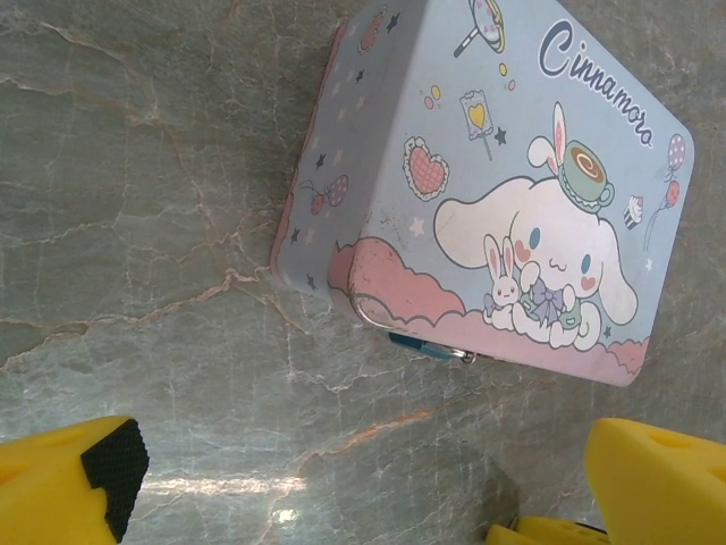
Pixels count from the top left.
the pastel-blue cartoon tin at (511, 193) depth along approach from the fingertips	3.3 in
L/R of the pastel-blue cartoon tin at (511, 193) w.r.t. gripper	Right
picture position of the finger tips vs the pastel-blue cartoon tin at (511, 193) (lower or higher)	Lower
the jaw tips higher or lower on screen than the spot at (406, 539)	Higher
